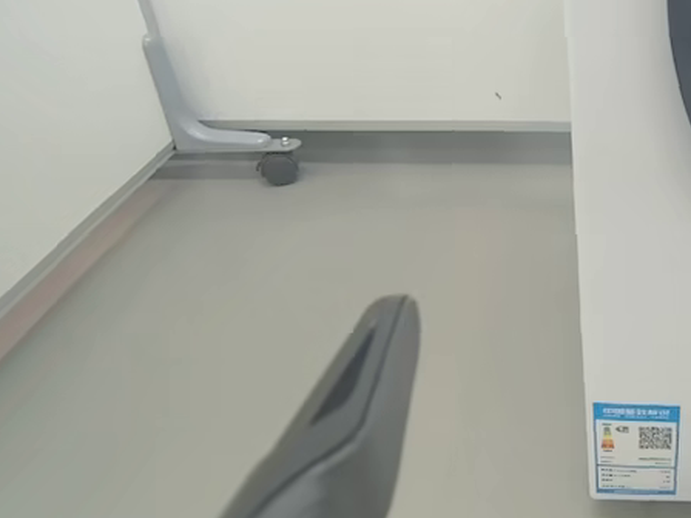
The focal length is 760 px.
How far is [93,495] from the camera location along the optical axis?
76.5 cm

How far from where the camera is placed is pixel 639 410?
1.713 ft

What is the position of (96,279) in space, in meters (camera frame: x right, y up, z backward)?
(-0.291, -0.021, -1.027)

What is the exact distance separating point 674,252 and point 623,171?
67mm

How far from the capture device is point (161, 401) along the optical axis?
33.03 inches

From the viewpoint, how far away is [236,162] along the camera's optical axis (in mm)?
1174

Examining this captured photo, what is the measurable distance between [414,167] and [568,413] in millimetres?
504

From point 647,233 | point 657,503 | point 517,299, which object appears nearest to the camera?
point 647,233

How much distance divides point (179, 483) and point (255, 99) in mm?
562

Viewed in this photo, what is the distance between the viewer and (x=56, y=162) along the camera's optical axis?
1.00 metres

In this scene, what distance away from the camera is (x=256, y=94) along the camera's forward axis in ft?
3.66

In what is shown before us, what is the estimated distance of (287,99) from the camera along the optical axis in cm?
110.4

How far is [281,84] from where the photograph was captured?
109.0 centimetres

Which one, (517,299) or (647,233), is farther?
(517,299)

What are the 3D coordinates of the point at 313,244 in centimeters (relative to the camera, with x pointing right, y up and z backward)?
(-3.6, 2.0, -100.0)

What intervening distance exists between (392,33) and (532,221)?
1.018ft

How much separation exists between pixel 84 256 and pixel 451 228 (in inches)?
18.09

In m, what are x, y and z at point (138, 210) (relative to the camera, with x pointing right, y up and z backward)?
(-0.275, 0.071, -1.140)

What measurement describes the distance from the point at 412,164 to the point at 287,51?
0.23m

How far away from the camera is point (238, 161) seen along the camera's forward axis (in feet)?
3.85

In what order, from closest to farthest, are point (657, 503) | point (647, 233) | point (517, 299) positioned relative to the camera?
point (647, 233) → point (657, 503) → point (517, 299)

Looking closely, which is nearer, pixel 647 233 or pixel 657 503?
pixel 647 233

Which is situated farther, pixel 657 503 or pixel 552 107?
pixel 552 107
